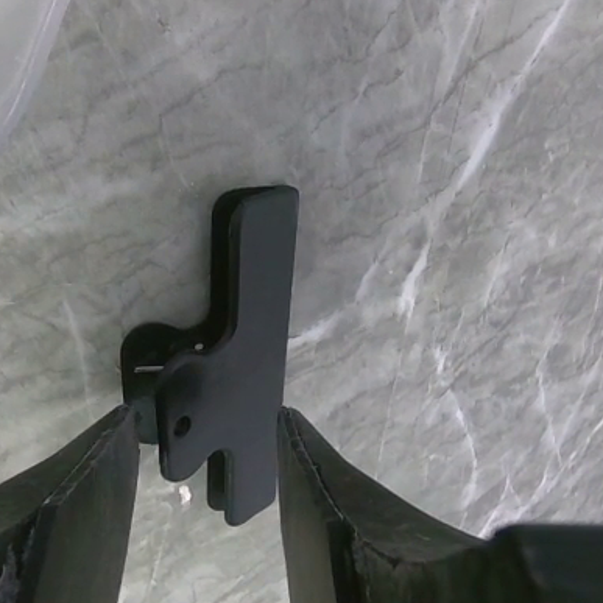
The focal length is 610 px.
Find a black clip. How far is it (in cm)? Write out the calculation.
Pixel: (203, 387)
Endpoints: (124, 344), (285, 357)
Span in pixels = sqrt((285 - 124)^2 + (357 - 344)^2) = 162 px
Physical span: about 4.3 cm
Distance from the camera = focal length * physical span / span in pixels = 610 * 4.3 / 162 = 16.2 cm
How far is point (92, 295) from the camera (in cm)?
14.5
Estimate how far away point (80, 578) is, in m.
0.092
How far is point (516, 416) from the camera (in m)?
0.226
